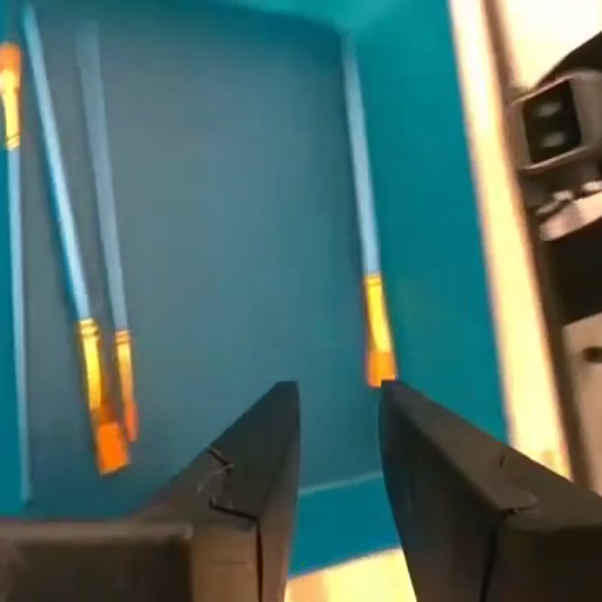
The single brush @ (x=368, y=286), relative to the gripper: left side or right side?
right

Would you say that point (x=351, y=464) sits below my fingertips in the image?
yes

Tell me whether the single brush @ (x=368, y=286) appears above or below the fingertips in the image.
above

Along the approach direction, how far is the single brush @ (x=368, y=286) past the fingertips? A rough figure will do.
16 cm

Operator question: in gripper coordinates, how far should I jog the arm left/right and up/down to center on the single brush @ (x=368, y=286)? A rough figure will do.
right 3 cm and down 3 cm

